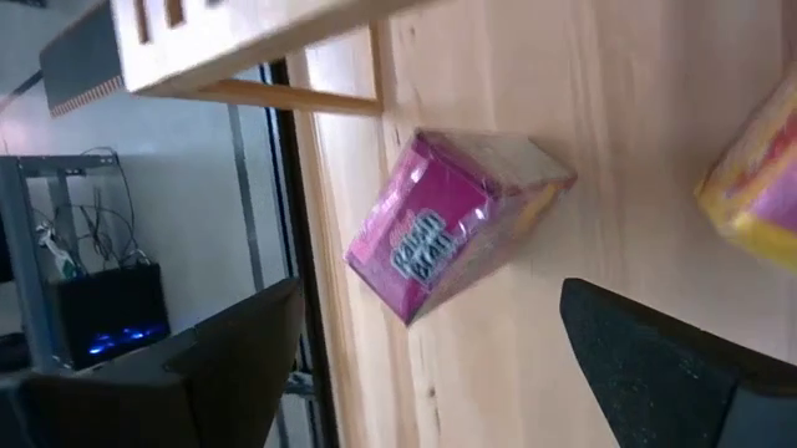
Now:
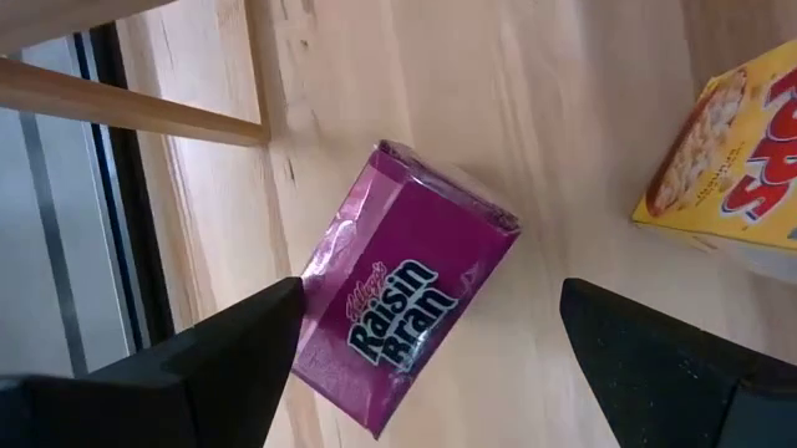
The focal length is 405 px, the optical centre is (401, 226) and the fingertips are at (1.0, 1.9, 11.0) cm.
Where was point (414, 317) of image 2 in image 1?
[429, 249]
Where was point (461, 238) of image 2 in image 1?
[461, 199]
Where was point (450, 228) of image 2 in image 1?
[452, 193]
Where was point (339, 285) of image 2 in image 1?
[386, 223]
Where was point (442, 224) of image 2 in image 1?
[448, 191]
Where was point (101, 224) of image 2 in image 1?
[269, 171]
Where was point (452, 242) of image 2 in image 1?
[455, 201]
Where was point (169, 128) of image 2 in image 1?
[313, 108]
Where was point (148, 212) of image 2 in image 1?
[298, 163]
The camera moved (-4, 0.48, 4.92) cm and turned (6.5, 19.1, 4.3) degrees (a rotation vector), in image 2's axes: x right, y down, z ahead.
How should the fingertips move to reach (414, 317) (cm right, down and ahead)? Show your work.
Same point in image 1: (429, 249)
Lens distortion: small
Corrected for the turn = (429, 249) rotated by (-6.5, -19.1, -4.3) degrees = (294, 301)
Disparity in x = 294 − 414 = -120 px
Pixels from centre = 294 − 401 = -107 px
Depth = (focal length × move right − pixels from centre × move ahead) / disparity = (405 × (-4) − (-107) × 4.92) / (-120) = (-1620 − (-526.44)) / (-120) = -1093.56 / (-120) = 9.1 cm
Right of the camera = (x − centre x) × depth / focal length = (414 − 401) × 9.1 / 405 = 0.3 cm
Down from the camera = (y − centre y) × depth / focal length = (317 − 226) × 9.1 / 405 = 2.0 cm
From the fingertips = (right, down, depth) − fingertips = (0.3, 2.0, 9.1) − (1.0, 1.9, 11.0) = (-0.7, 0.1, -1.9) cm
Between the fingers? yes
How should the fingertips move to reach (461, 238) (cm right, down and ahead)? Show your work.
Same point in image 1: (461, 199)
Lens distortion: small
Corrected for the turn = (461, 199) rotated by (-6.5, -19.1, -4.3) degrees = (324, 246)
Disparity in x = 324 − 461 = -137 px
Pixels from centre = 324 − 401 = -77 px
Depth = (focal length × move right − pixels from centre × move ahead) / disparity = (405 × (-4) − (-77) × 4.92) / (-137) = (-1620 − (-378.84)) / (-137) = -1241.16 / (-137) = 9.1 cm
Right of the camera = (x − centre x) × depth / focal length = (461 − 401) × 9.1 / 405 = 1.3 cm
Down from the camera = (y − centre y) × depth / focal length = (238 − 226) × 9.1 / 405 = 0.3 cm
From the fingertips = (right, down, depth) − fingertips = (1.3, 0.3, 9.1) − (1.0, 1.9, 11.0) = (0.3, -1.6, -1.9) cm
Between the fingers? no
